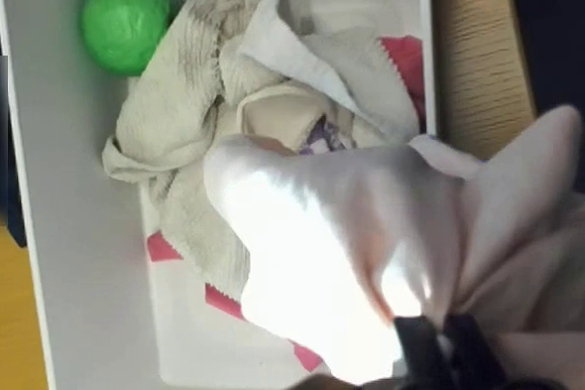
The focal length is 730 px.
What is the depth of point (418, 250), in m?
0.181
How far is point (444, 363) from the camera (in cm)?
14.4
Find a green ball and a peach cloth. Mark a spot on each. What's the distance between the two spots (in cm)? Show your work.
Green ball: pixel (128, 6), depth ≈ 55.7 cm
Peach cloth: pixel (388, 232), depth ≈ 18.7 cm
Difference in the image plane ≈ 26.0 cm
Depth difference = 55.7 - 18.7 = 37.0 cm
Distance = √(difference in the image plane² + depth difference²) = √(26.0² + 37.0²) = 45.2 cm
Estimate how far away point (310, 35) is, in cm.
59.4
